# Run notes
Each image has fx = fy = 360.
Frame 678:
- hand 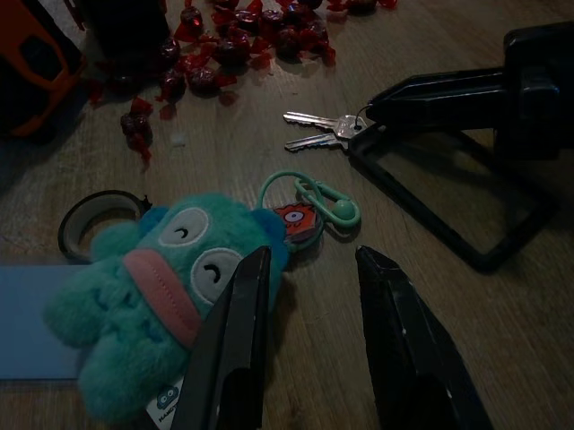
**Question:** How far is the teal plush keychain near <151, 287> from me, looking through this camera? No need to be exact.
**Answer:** 0.14 metres.

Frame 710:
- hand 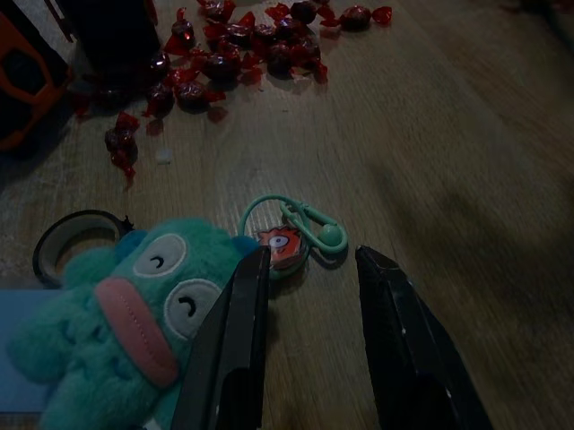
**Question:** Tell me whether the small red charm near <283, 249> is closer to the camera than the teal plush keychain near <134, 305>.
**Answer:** No.

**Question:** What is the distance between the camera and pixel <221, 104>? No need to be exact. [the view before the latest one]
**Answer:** 0.25 metres.

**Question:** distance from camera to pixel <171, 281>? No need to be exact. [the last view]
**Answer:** 0.14 metres.

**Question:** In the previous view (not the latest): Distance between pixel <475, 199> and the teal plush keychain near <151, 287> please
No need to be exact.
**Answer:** 0.17 metres.

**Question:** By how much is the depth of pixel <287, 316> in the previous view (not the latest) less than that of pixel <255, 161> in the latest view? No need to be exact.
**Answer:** 0.05 metres.

